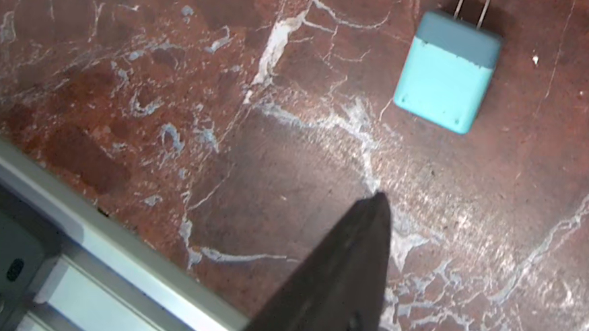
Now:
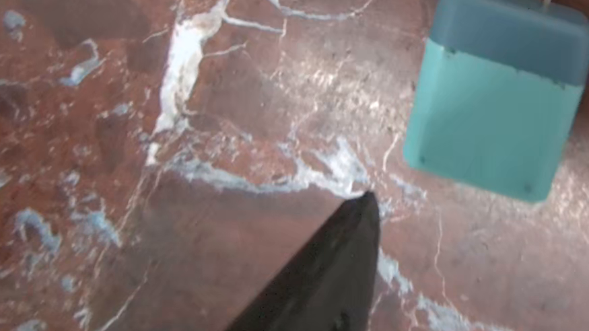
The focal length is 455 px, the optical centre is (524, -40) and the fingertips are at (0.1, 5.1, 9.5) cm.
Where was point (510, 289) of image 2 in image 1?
[446, 204]
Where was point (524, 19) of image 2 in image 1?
[465, 31]
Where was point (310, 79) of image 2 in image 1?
[346, 61]
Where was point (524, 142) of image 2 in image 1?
[457, 96]
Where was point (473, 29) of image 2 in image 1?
[438, 33]
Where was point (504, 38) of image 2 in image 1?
[453, 39]
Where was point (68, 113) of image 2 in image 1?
[205, 67]
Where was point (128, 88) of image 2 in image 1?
[242, 56]
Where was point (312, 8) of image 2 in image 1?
[353, 20]
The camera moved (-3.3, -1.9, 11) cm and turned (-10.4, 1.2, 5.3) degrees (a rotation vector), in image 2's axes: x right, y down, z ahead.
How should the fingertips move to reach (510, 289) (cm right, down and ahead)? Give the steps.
In image 1: (446, 204)
Lens distortion: small
Without the rotation = (446, 204) rotated by (10.4, -1.2, -5.3) degrees = (460, 113)
Shift in y = 113 - 289 = -176 px
Pixels from centre = 113 - (-40) = 153 px
Depth = (focal length * move down - pixels from centre * move ahead) / shift = (455 * (-1.9) - 153 * 11) / (-176) = (-864.5 - 1683) / (-176) = -2547.5 / (-176) = 14.5 cm
Right of the camera ~ -0.4 cm
Down from the camera ~ 9.8 cm
Offset = (right, down, depth) - fingertips = (-0.4, 9.8, 14.5) - (0.1, 5.1, 9.5) = (-0.5, 4.7, 5.0) cm
If I closed now, would that point be between the fingertips? no
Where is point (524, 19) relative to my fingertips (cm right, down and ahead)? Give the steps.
In image 1: (465, 31)
Lens distortion: small
Without the rotation = (465, 31) rotated by (10.4, -1.2, -5.3) degrees = (459, -46)
Shift in x = 459 - 524 = -65 px
Pixels from centre = 459 - 524 = -65 px
Depth = (focal length * move right - pixels from centre * move ahead) / shift = (455 * (-3.3) - (-65) * 11) / (-65) = (-1501.5 - (-715)) / (-65) = -786.5 / (-65) = 12.1 cm
Right of the camera = (x - centre x) * depth / focal length = (524 - 524) * 12.1 / 455 = 0.0 cm
Down from the camera = (y - centre y) * depth / focal length = (19 - (-40)) * 12.1 / 455 = 1.6 cm
Offset = (right, down, depth) - fingertips = (0.0, 1.6, 12.1) - (0.1, 5.1, 9.5) = (-0.1, -3.5, 2.6) cm
If I closed now, would that point be between the fingertips? no
